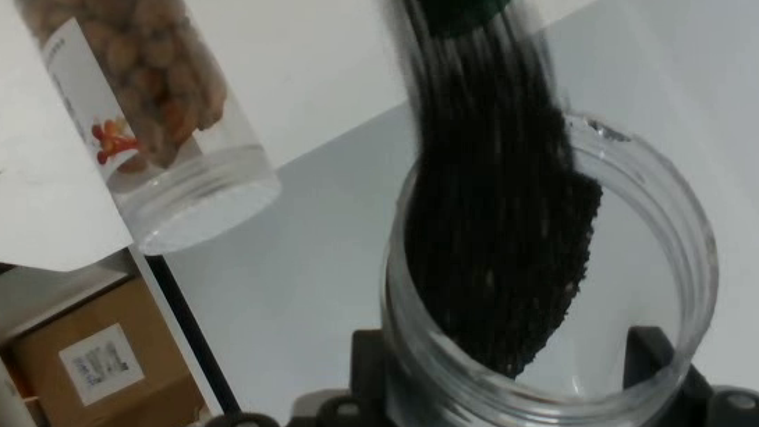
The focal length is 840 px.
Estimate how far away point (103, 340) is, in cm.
130.5
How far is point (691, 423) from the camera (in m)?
0.159
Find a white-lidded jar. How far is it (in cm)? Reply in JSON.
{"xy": [155, 111], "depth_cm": 32.4}
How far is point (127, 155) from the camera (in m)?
0.322
